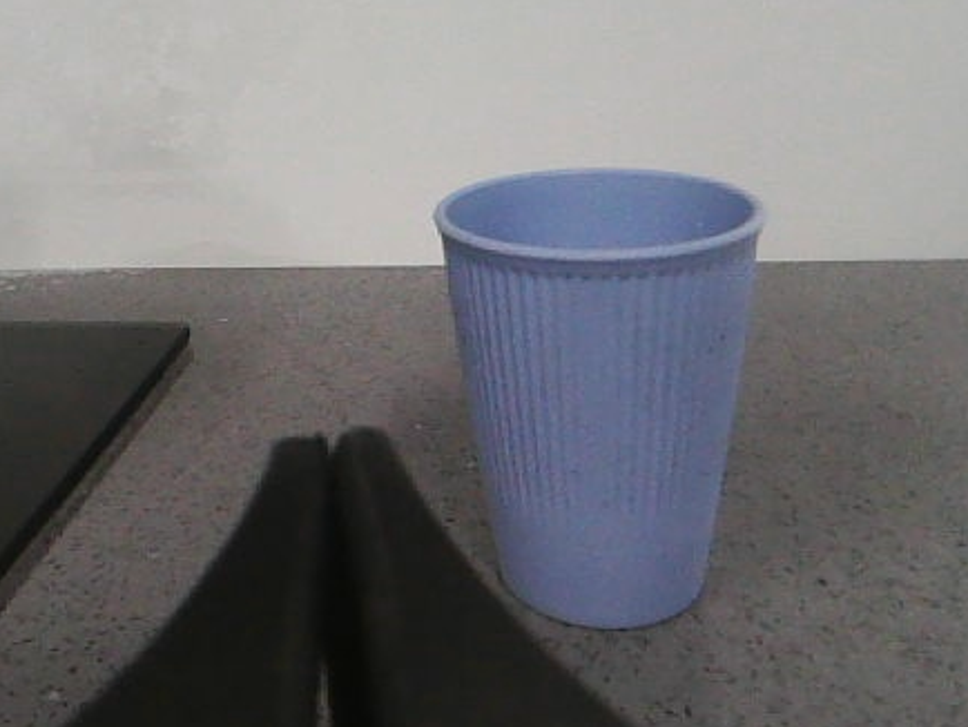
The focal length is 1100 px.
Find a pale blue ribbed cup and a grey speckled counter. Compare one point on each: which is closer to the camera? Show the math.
Pale blue ribbed cup: pixel (598, 384), depth ≈ 25.6 cm
Grey speckled counter: pixel (868, 442), depth ≈ 37.3 cm
Depths: 25.6 < 37.3
Answer: pale blue ribbed cup
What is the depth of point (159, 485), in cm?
37.6
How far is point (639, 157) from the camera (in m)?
0.544
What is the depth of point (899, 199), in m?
0.532
